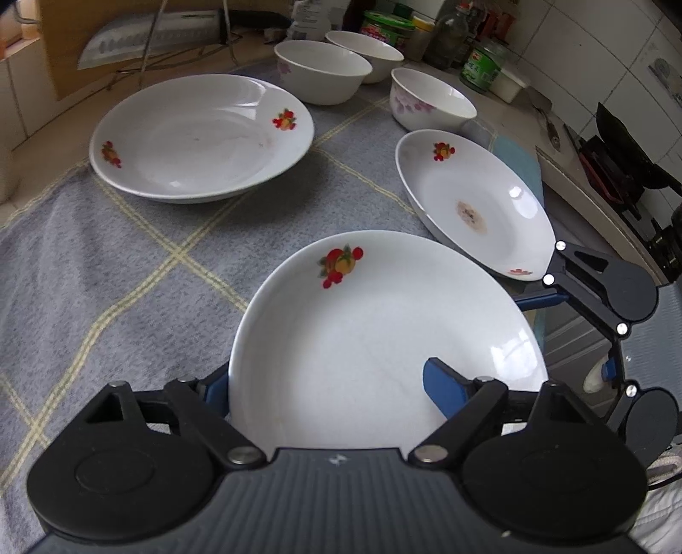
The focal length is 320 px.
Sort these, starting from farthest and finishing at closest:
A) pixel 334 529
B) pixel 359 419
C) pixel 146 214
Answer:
pixel 146 214 → pixel 359 419 → pixel 334 529

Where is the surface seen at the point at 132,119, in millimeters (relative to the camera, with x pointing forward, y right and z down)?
(203, -177, -143)

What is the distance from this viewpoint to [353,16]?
0.450m

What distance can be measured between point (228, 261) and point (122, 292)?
7.0 centimetres

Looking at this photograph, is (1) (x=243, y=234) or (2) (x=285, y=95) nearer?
(1) (x=243, y=234)

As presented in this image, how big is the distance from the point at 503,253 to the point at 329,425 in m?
0.219

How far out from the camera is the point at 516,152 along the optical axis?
16.46 inches

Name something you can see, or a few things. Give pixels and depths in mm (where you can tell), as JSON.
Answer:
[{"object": "white deep plate", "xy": [375, 333], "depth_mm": 176}, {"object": "stove", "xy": [618, 170]}, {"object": "stained plate", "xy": [473, 204], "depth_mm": 286}, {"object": "grey checked cloth", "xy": [107, 255], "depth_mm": 162}]

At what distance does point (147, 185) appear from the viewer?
191 millimetres

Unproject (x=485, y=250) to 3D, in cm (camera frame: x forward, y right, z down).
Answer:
(25.6, 12.9, -3.1)

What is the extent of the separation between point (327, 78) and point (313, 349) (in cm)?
25.4

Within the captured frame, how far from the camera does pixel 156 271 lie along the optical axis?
0.170m

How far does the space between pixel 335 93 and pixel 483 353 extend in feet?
0.914

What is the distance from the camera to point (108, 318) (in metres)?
0.143

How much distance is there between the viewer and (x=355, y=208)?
24.1 cm

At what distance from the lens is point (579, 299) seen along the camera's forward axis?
6.19 inches

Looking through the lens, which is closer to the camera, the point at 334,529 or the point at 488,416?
the point at 334,529

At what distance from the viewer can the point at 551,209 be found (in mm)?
609
